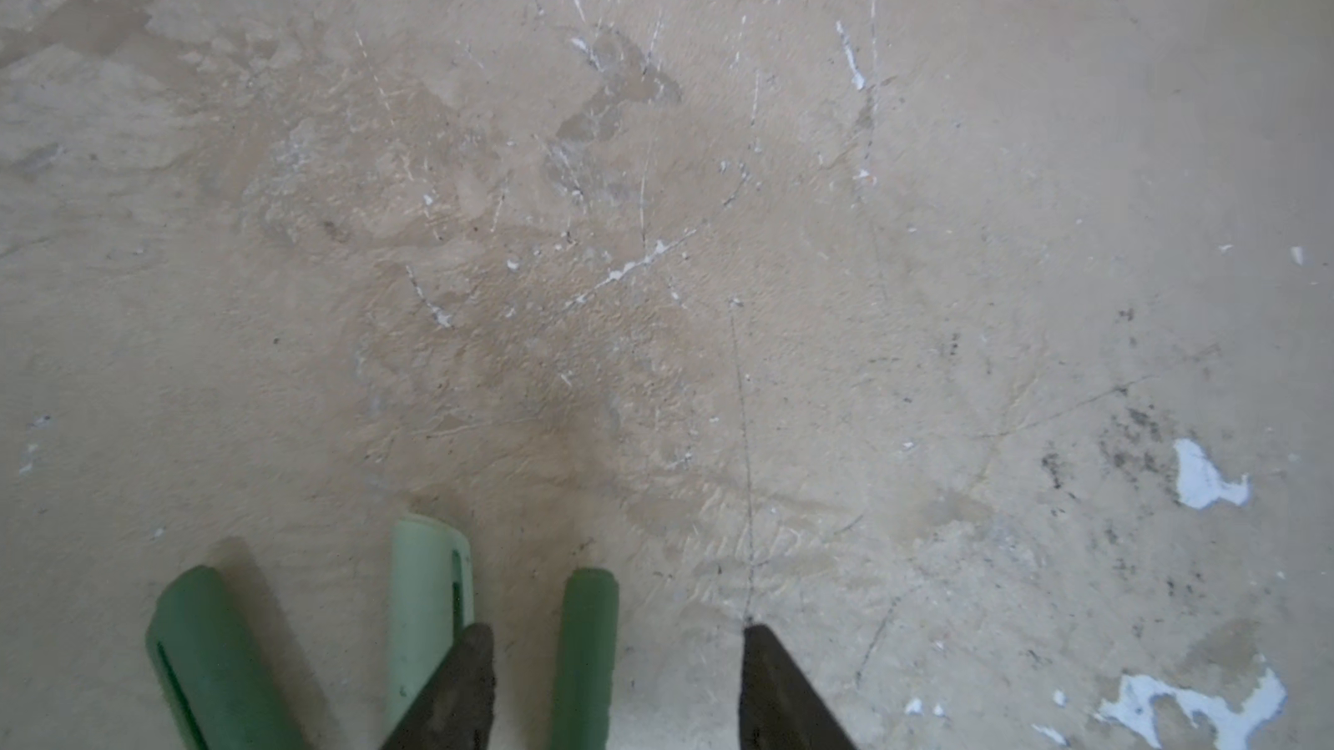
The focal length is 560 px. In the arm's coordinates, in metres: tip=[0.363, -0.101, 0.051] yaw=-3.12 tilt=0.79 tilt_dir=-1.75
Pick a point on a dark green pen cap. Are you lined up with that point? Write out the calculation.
Dark green pen cap: pixel (581, 698)
Where the gripper would land if lowered straight down: (586, 639)
Error right in the picture ≈ 0.000 m
Error up in the picture ≈ -0.011 m
Picture right, in the arm's axes = (cos(yaw), sin(yaw)) = (cos(-3.12), sin(-3.12)) = (-1.000, -0.022)
Picture up, in the arm's axes = (-sin(yaw), cos(yaw)) = (0.022, -1.000)
Move = error right × picture right + error up × picture up = 0.000 × (-1.000, -0.022) + (-0.011) × (0.022, -1.000) = (0.000, 0.011) m
Target = tip + move = (0.363, -0.101) + (0.000, 0.011) = (0.363, -0.090) m
Distance to move = √(0.000² + 0.011²) = 0.011 m
Lined up (within 0.02 m)? 0.011 < 0.02, so yes
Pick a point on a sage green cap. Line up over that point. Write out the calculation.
Sage green cap: pixel (426, 611)
Where the gripper would land if lowered straight down: (586, 639)
Error right in the picture ≈ -0.034 m
Error up in the picture ≈ 0.006 m
Picture right, in the arm's axes = (cos(yaw), sin(yaw)) = (cos(-3.12), sin(-3.12)) = (-1.000, -0.022)
Picture up, in the arm's axes = (-sin(yaw), cos(yaw)) = (0.022, -1.000)
Move = error right × picture right + error up × picture up = -0.034 × (-1.000, -0.022) + 0.006 × (0.022, -1.000) = (0.034, -0.005) m
Target = tip + move = (0.363, -0.101) + (0.034, -0.005) = (0.397, -0.106) m
Distance to move = √(0.034² + (-0.005)²) = 0.034 m
Lined up before the move (within 0.02 m)? 0.034 ≥ 0.02, so no
